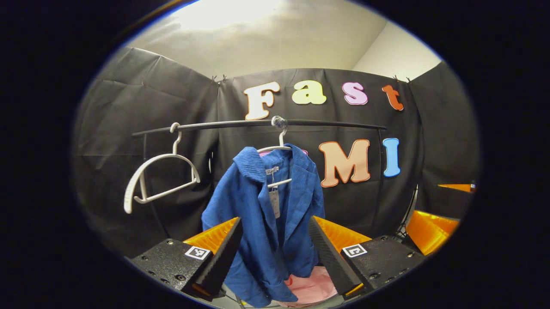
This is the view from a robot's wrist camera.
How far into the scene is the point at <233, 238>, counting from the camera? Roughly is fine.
Its depth is about 4 inches.

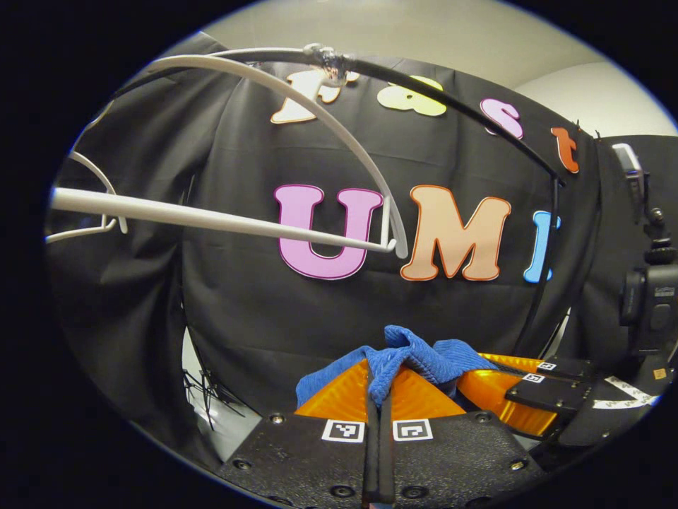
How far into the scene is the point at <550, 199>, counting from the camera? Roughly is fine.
Its depth is about 19 inches.

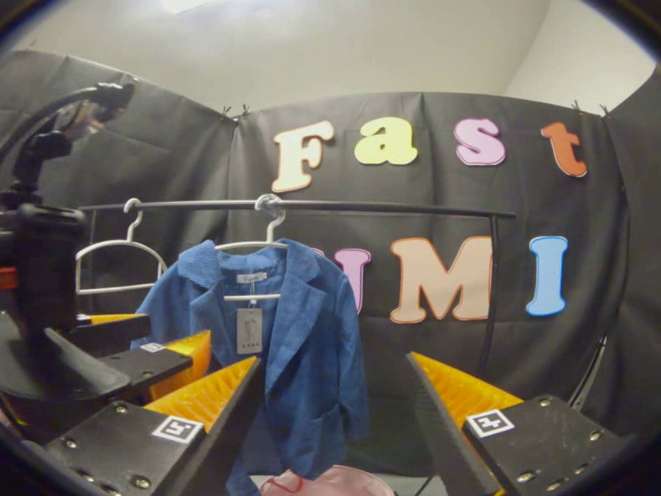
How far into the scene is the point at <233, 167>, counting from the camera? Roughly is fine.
Its depth is about 47 inches.

